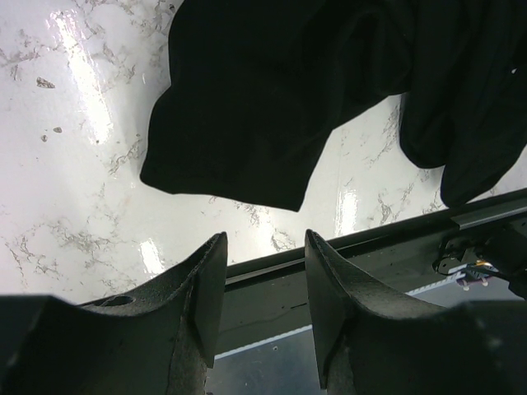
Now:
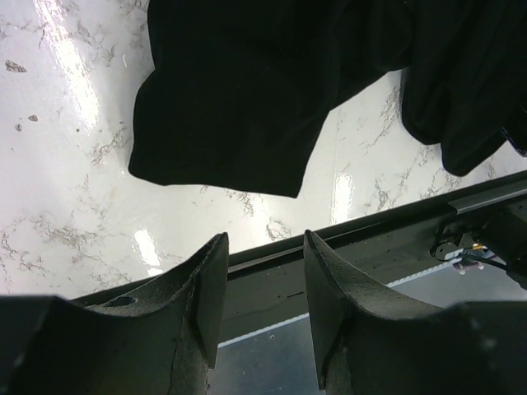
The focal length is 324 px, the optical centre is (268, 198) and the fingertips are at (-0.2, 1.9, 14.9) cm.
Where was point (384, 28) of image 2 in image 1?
[384, 57]
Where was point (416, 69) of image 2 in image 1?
[415, 94]
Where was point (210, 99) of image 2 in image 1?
[221, 114]
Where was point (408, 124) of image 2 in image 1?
[404, 146]
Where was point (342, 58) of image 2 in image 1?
[344, 82]
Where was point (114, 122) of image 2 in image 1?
[131, 134]
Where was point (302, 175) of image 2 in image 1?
[305, 189]
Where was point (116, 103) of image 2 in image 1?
[134, 117]
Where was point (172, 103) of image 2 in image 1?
[185, 116]
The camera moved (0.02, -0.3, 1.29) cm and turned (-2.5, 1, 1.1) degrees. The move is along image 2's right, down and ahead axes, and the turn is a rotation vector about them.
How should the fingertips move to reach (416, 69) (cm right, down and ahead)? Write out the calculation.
Match in image 1: (415, 94)
Lens distortion: small
With the camera's turn undone = (415, 94) rotated by (2.5, -1, -1.1) degrees = (408, 76)
Parallax in x = 408 - 416 = -8 px, too small to triangulate
Depth by eye ~ 26.4 cm
Right of the camera ~ 12.2 cm
Down from the camera ~ -10.7 cm
Offset = (right, down, depth) - fingertips = (12.2, -10.7, 26.4) - (-0.2, 1.9, 14.9) = (12.4, -12.6, 11.5) cm
Would the fingertips close on that exact spot? no
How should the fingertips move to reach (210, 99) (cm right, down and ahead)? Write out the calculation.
Match in image 1: (221, 114)
Lens distortion: small
With the camera's turn undone = (221, 114) rotated by (2.5, -1, -1.1) degrees = (213, 99)
Parallax in x = 213 - 210 = 3 px, too small to triangulate
Depth by eye ~ 22.4 cm
Right of the camera = (x - centre x) * depth / focal length = (210 - 268) * 22.4 / 324 = -4.0 cm
Down from the camera = (y - centre y) * depth / focal length = (99 - 198) * 22.4 / 324 = -6.8 cm
Offset = (right, down, depth) - fingertips = (-4.0, -6.8, 22.4) - (-0.2, 1.9, 14.9) = (-3.8, -8.7, 7.5) cm
Would the fingertips close on that exact spot? no
